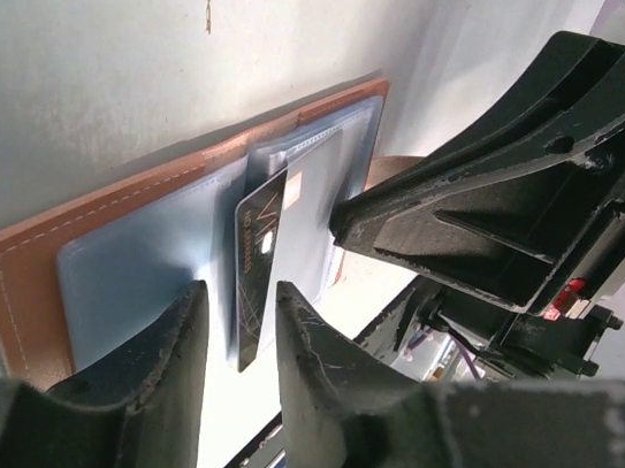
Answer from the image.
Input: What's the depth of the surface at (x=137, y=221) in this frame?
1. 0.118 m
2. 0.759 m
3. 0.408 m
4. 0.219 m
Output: 1
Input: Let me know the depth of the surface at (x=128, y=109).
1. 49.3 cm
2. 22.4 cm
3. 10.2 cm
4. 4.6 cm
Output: 3
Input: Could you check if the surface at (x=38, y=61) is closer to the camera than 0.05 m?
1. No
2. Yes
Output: 1
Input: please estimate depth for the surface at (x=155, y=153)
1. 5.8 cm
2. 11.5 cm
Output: 2
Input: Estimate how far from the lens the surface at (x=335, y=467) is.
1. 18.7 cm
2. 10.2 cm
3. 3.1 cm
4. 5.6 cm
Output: 4
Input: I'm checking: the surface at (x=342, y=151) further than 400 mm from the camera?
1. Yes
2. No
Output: 2
